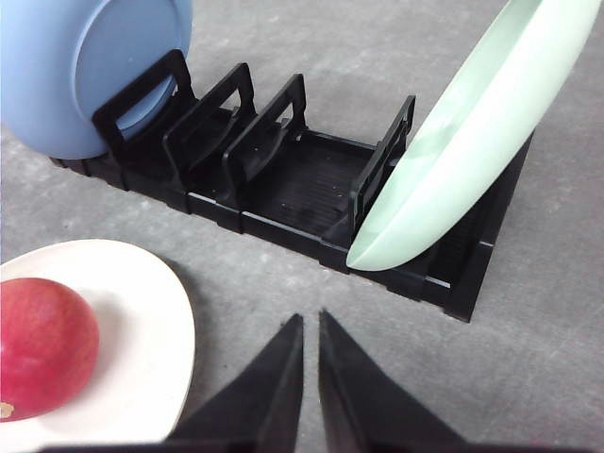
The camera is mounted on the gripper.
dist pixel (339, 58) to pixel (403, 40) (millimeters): 78
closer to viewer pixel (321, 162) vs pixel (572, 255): pixel (572, 255)
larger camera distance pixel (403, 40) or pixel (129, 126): pixel (403, 40)
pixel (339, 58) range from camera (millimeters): 480
